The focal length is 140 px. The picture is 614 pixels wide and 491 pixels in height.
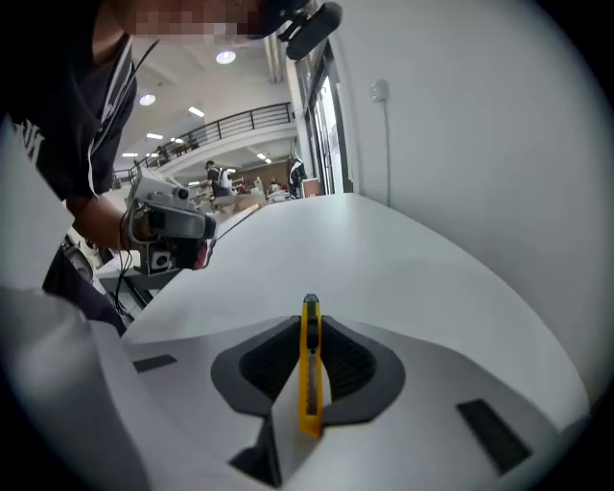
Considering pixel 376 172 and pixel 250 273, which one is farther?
pixel 376 172

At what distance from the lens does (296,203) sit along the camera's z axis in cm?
87.8

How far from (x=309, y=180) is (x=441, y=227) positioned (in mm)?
3422

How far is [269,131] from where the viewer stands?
401.3 cm

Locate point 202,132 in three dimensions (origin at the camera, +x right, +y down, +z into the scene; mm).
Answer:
(-3811, -4070, 3745)

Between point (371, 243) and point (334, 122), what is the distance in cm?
235.8

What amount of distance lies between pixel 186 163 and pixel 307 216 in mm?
6499

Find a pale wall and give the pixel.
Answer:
[460,115]

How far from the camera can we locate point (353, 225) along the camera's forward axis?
0.398 metres

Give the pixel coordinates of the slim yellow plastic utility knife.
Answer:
(309, 369)

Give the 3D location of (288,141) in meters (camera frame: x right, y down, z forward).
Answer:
(-0.768, -3.934, 4.770)

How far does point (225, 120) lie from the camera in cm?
368.9

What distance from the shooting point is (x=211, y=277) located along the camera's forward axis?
0.271 meters

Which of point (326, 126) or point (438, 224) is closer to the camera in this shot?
point (438, 224)

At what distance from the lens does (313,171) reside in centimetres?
394.8

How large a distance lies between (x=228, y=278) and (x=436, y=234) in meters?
0.466

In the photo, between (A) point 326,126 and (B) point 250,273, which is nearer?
(B) point 250,273

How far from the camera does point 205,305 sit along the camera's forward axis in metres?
0.199

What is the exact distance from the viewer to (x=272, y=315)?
174 mm
